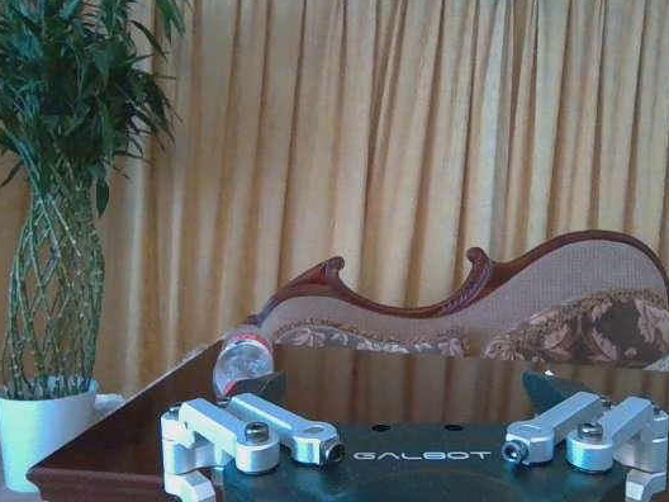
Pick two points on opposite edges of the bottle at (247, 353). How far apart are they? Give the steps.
True size ~ 7.5 cm
Edges: (213, 373), (269, 341)
Apparent size = sqrt((269 - 213)**2 + (373 - 341)**2) = 64 px
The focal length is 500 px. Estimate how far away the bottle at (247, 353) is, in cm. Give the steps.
Distance from the camera = focal length * true size / apparent size = 500 * 7.5 / 64 = 58.6 cm
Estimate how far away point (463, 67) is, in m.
2.455
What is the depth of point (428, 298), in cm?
249.6
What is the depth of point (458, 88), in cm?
246.0
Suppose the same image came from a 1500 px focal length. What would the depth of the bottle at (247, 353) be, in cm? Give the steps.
Distance from the camera = focal length * true size / apparent size = 1500 * 7.5 / 64 = 175.8 cm
